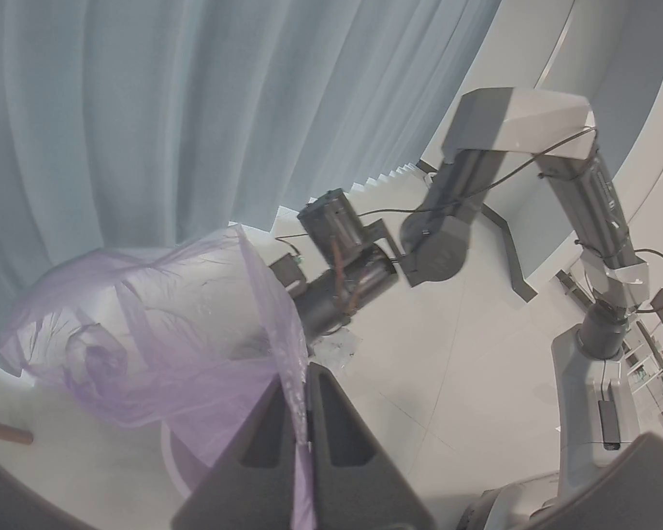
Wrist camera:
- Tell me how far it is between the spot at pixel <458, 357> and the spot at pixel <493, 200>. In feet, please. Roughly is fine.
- Looks like 6 feet.
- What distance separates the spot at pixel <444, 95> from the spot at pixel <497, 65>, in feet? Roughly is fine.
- Best guess: 2 feet.
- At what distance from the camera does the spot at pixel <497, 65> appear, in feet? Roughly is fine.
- Close to 5 feet.
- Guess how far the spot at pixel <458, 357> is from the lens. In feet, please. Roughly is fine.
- About 3 feet.
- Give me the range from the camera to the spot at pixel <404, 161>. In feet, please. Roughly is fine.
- Roughly 6 feet.
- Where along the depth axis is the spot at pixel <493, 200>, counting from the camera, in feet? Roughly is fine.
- Approximately 7 feet.
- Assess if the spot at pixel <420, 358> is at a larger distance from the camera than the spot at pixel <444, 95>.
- No
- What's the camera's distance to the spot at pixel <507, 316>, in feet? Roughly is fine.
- Somewhere near 4 feet.
